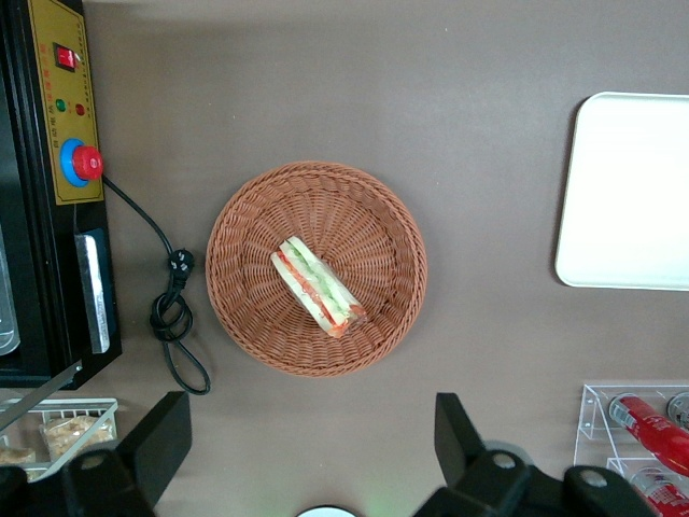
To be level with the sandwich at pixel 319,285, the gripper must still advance 35 cm.
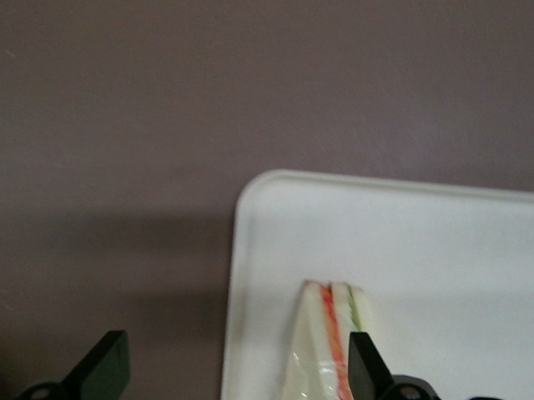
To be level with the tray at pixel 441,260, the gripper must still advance 13 cm.
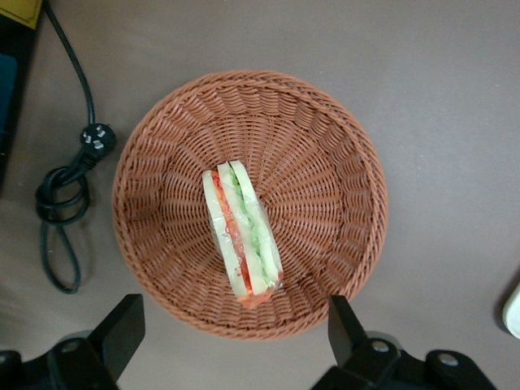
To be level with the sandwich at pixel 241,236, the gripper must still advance 14 cm.
